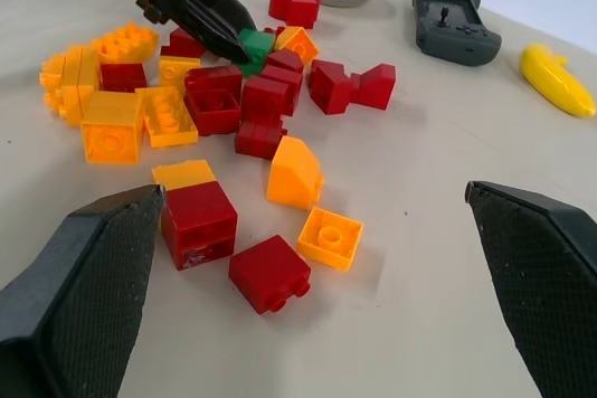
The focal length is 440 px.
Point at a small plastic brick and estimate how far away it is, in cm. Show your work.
Pixel: (267, 273)
Edge pixels: (244, 295), (296, 253)
Apparent size = sqrt((296 - 244)^2 + (295 - 253)^2) = 67 px
Physical size: about 3.3 cm
Depth = focal length * physical size / apparent size = 440 * 3.3 / 67 = 21.7 cm
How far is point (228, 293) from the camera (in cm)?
21.9
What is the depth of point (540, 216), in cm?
7.6
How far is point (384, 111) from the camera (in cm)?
39.1
